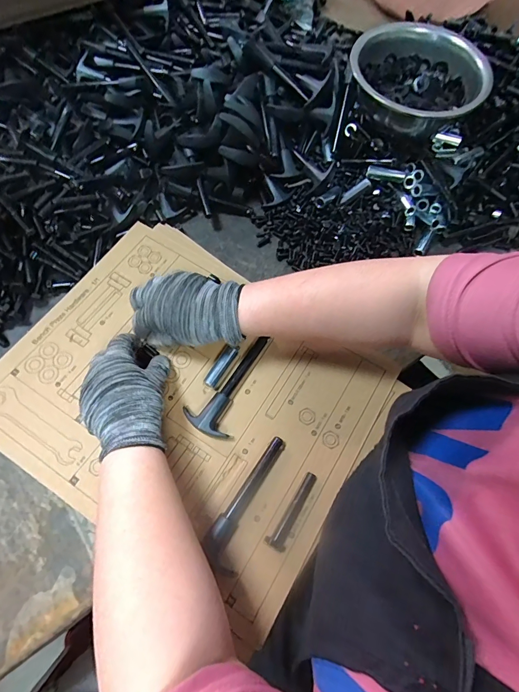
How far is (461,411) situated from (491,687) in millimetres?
146

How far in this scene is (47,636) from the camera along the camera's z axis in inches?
13.07

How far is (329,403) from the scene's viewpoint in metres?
0.39

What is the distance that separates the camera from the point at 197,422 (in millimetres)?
364

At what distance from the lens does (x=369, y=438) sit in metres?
0.37

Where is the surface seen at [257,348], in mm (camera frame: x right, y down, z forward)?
(-1, 2, 395)

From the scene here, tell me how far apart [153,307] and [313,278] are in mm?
155

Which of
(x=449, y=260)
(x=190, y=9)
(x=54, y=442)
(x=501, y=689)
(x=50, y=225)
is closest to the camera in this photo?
(x=501, y=689)

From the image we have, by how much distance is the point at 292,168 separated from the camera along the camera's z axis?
492 mm

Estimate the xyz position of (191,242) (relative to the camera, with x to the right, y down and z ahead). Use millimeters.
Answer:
(-90, -137, 475)

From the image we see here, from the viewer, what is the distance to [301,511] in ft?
1.13

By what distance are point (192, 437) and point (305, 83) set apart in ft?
1.63

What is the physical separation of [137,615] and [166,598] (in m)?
0.02

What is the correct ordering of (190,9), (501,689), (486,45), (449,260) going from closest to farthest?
(501,689) → (449,260) → (486,45) → (190,9)

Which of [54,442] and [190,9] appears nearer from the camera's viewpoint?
[54,442]

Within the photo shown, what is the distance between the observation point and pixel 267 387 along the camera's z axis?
0.39 metres

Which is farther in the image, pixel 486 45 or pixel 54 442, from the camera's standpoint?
pixel 486 45

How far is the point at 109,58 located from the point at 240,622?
0.79 m

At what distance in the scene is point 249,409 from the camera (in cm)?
38.6

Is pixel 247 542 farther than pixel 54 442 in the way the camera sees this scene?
No

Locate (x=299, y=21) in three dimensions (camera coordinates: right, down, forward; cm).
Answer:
(7.8, -61.8, 67.2)

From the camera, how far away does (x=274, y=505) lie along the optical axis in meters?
0.35

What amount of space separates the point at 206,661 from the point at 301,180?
513mm
